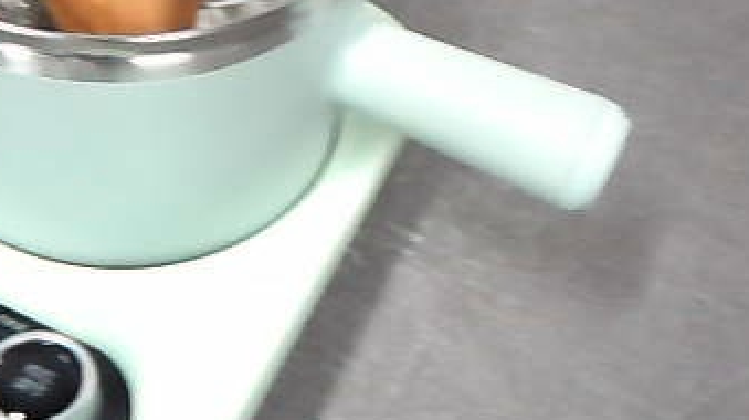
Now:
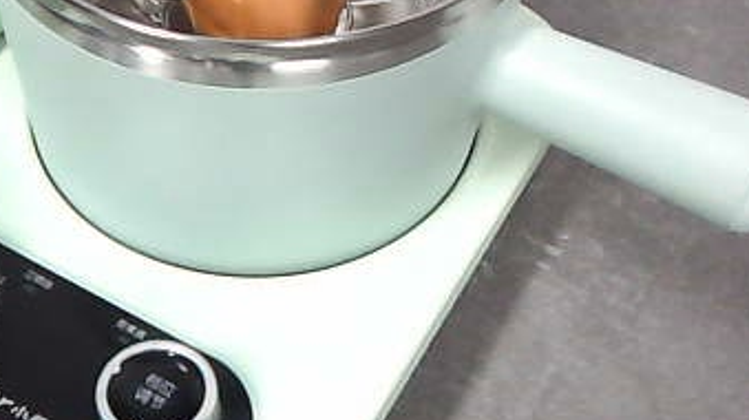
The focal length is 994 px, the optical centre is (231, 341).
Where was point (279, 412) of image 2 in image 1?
[158, 395]
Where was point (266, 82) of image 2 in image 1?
[128, 76]
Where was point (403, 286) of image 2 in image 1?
[273, 272]
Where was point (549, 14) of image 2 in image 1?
[404, 15]
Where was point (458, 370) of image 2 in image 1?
[332, 353]
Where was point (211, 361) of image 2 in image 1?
[88, 349]
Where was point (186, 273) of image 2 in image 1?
[62, 266]
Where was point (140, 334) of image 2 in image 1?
[18, 327]
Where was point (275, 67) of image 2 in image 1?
[135, 61]
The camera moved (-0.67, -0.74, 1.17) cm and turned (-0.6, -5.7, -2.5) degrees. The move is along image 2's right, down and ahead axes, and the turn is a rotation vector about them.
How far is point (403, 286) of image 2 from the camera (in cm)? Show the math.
Match in image 1: (273, 272)
Lens distortion: small
Without the rotation = (273, 272) rotated by (0.6, 5.7, 2.5) degrees = (376, 265)
Parallax in x = 376 - 403 = -27 px
Pixels from centre = 376 - 231 = 145 px
Depth = (focal length * move right - pixels from centre * move ahead) / parallax = (994 * (-0.67) - 145 * 1.17) / (-27) = (-665.98 - 169.65) / (-27) = -835.63 / (-27) = 30.9 cm
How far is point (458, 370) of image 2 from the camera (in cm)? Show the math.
Match in image 1: (332, 353)
Lens distortion: small
Without the rotation = (332, 353) rotated by (0.6, 5.7, 2.5) degrees = (433, 349)
Parallax in x = 433 - 458 = -25 px
Pixels from centre = 433 - 231 = 202 px
Depth = (focal length * move right - pixels from centre * move ahead) / parallax = (994 * (-0.67) - 202 * 1.17) / (-25) = (-665.98 - 236.34) / (-25) = -902.32 / (-25) = 36.1 cm
